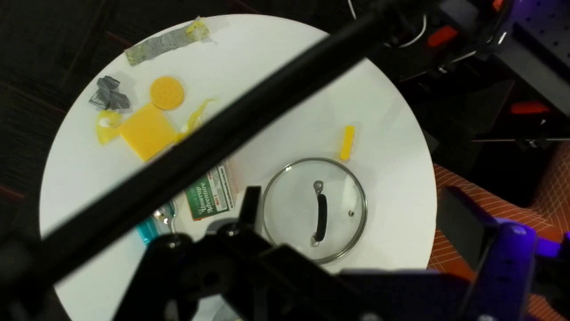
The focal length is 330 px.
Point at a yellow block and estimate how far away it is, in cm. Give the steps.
Position in the image: (349, 129)
Opposite edges: (343, 160), (350, 125)
Size in pixels = sqrt((350 - 343)^2 + (160 - 125)^2) = 36 px
Physical size ≈ 5.5 cm
Distance = focal length * physical size / size in pixels = 330 * 5.5 / 36 = 50.4 cm
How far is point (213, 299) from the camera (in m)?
0.503
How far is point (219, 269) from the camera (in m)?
0.114
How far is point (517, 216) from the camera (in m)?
0.915
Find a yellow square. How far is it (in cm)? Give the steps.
Position in the image: (147, 132)
Opposite edges: (129, 144), (165, 118)
Size in pixels = sqrt((165 - 129)^2 + (144 - 118)^2) = 44 px
Physical size ≈ 6.4 cm
Distance = focal length * physical size / size in pixels = 330 * 6.4 / 44 = 48.0 cm
